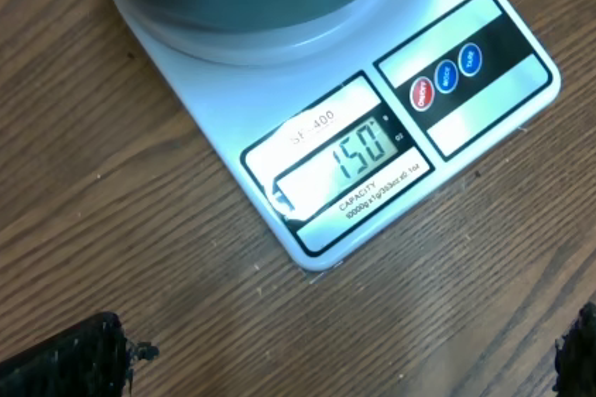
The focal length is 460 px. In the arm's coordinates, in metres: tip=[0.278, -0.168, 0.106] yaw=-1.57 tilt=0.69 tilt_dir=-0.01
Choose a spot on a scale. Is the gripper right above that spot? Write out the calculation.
Scale: pixel (346, 105)
Where the gripper would land: (348, 312)
Offset right in the picture ≈ -0.002 m
Offset up in the picture ≈ 0.091 m
Picture right, in the arm's axes = (cos(yaw), sin(yaw)) = (cos(-1.57), sin(-1.57)) = (0.001, -1.000)
Picture up, in the arm's axes = (-sin(yaw), cos(yaw)) = (1.000, 0.001)
Move = offset right · picture right + offset up · picture up = -0.002 · (0.001, -1.000) + 0.091 · (1.000, 0.001) = (0.091, 0.002) m
Target = tip + move = (0.278, -0.168) + (0.091, 0.002) = (0.369, -0.166) m
Distance to move = √(0.091² + 0.002²) = 0.091 m
Lined up (within 0.02 m)? 0.091 ≥ 0.02, so no
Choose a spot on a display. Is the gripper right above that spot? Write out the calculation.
Display: pixel (346, 160)
Where the gripper would land: (348, 312)
Offset right in the picture ≈ -0.002 m
Offset up in the picture ≈ 0.066 m
Picture right, in the arm's axes = (cos(yaw), sin(yaw)) = (cos(-1.57), sin(-1.57)) = (0.001, -1.000)
Picture up, in the arm's axes = (-sin(yaw), cos(yaw)) = (1.000, 0.001)
Move = offset right · picture right + offset up · picture up = -0.002 · (0.001, -1.000) + 0.066 · (1.000, 0.001) = (0.066, 0.002) m
Target = tip + move = (0.278, -0.168) + (0.066, 0.002) = (0.344, -0.166) m
Distance to move = √(0.066² + 0.002²) = 0.066 m
Lined up (within 0.02 m)? 0.066 ≥ 0.02, so no
